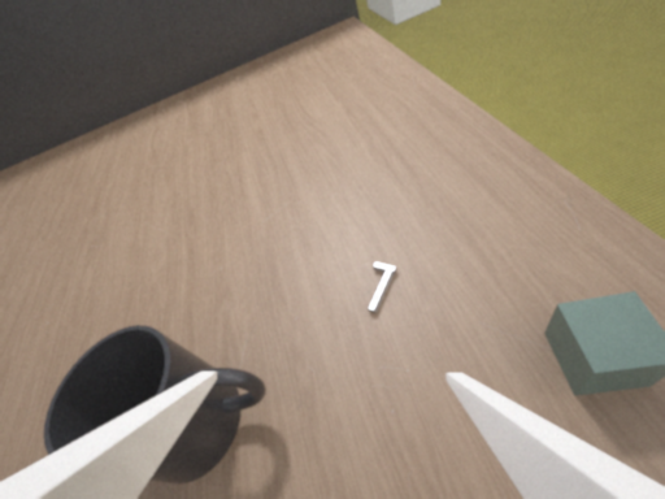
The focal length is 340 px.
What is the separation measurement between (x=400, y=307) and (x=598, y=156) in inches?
48.46

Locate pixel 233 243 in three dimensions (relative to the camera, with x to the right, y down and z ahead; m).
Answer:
(-0.106, -0.006, 0.360)

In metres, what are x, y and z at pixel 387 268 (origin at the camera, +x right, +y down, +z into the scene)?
(0.045, 0.015, 0.277)

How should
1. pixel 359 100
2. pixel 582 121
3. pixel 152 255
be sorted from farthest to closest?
pixel 582 121 > pixel 359 100 > pixel 152 255

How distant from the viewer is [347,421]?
221 millimetres

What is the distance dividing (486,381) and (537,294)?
74 millimetres

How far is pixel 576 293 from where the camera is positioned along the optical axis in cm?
23.1

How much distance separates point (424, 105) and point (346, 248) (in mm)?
231

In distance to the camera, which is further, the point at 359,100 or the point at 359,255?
the point at 359,100

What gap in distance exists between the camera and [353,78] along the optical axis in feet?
1.696

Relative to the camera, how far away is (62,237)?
0.466m

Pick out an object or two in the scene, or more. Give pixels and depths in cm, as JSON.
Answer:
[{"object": "mug", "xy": [137, 380], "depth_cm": 24.0}, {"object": "cube", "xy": [607, 343], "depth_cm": 17.3}, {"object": "hex key", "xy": [382, 285], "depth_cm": 26.9}]

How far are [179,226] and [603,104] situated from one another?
1.542 meters

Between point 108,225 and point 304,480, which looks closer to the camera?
point 304,480

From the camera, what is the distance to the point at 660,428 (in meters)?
0.177

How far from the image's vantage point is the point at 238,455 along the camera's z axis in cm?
22.6

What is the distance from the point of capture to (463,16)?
2.040 meters

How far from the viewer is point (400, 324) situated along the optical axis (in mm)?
252
